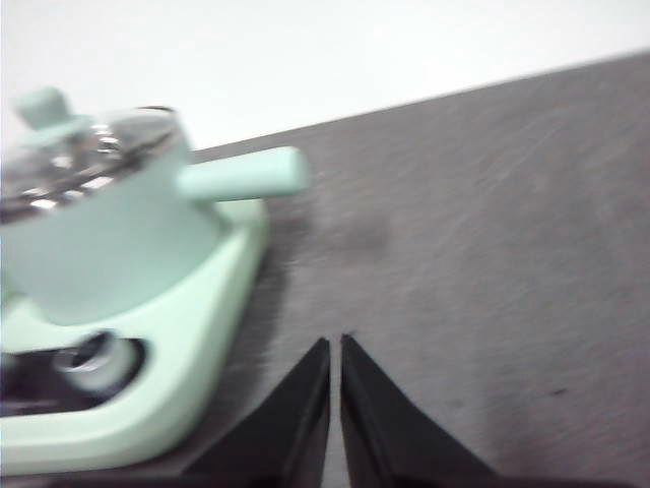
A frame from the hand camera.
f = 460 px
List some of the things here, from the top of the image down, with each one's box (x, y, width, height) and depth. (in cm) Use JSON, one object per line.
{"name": "mint green toy stove", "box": [0, 88, 308, 387], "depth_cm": 29.4}
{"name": "mint green toy pot", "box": [0, 88, 308, 236], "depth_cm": 27.5}

